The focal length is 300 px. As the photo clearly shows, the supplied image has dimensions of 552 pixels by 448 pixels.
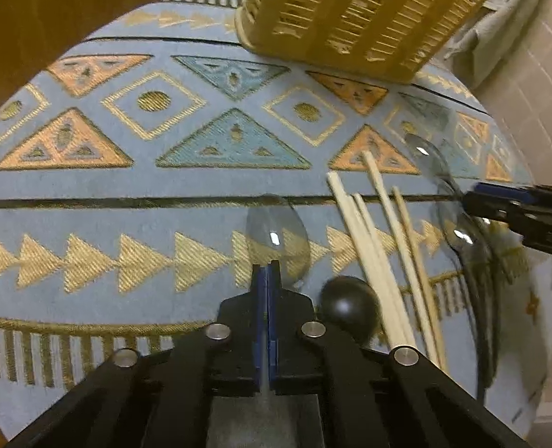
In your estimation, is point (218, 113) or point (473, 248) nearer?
point (218, 113)

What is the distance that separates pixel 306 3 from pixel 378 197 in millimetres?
144

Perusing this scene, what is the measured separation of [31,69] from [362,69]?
862 mm

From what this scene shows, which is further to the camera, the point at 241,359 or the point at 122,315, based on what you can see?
the point at 122,315

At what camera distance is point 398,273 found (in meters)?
0.172

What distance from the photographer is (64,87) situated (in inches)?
5.36

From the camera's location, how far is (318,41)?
0.639 ft

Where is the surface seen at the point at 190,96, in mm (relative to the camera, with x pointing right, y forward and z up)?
(-53, 164, 78)

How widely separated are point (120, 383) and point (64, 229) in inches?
3.76

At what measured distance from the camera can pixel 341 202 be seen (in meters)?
0.172

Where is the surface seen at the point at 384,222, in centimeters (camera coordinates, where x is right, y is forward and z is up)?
(7.0, 18.1, 0.0)

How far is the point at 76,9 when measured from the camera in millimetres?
691

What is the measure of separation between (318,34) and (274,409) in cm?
24.3

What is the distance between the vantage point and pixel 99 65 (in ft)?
0.490

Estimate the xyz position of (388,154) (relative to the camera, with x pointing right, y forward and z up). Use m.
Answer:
(0.085, 0.206, 0.051)

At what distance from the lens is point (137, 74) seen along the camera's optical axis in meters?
0.157

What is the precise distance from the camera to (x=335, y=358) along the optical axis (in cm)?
7.0

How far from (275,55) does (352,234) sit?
148 mm

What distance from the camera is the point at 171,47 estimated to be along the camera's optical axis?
17.4 cm

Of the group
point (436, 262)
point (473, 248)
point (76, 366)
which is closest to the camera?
point (76, 366)

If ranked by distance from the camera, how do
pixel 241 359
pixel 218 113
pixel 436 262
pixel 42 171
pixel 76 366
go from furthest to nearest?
pixel 436 262, pixel 218 113, pixel 42 171, pixel 76 366, pixel 241 359

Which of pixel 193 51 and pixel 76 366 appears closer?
pixel 76 366

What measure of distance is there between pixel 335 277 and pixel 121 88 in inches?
6.68
